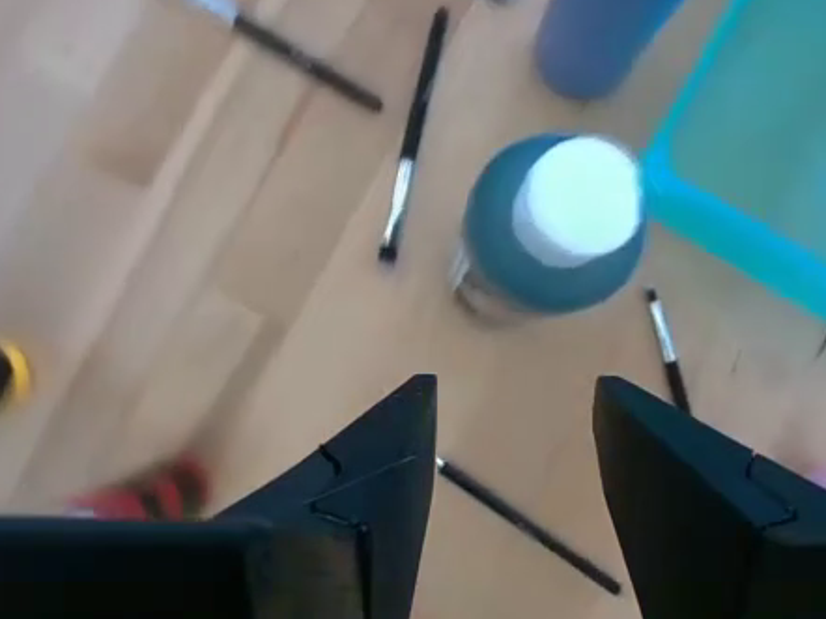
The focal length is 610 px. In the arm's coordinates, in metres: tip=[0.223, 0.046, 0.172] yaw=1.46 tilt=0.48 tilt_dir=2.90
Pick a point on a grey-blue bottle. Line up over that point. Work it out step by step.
Grey-blue bottle: pixel (550, 225)
Going straight down, the gripper lands at: (455, 383)
Gap right in the image ≈ 0.012 m
Gap up in the image ≈ 0.038 m
Image right, in the arm's axes = (cos(yaw), sin(yaw)) = (cos(1.46), sin(1.46)) = (0.111, 0.994)
Image up, in the arm's axes = (-sin(yaw), cos(yaw)) = (-0.994, 0.111)
Move = gap right · image right + gap up · image up = 0.012 · (0.111, 0.994) + 0.038 · (-0.994, 0.111) = (-0.036, 0.016) m
Goal = tip + move = (0.223, 0.046) + (-0.036, 0.016) = (0.187, 0.062) m
Distance to move = √((-0.036)² + 0.016²) = 0.039 m
Lined up to begin with (within 0.02 m)? 0.039 ≥ 0.02, so no
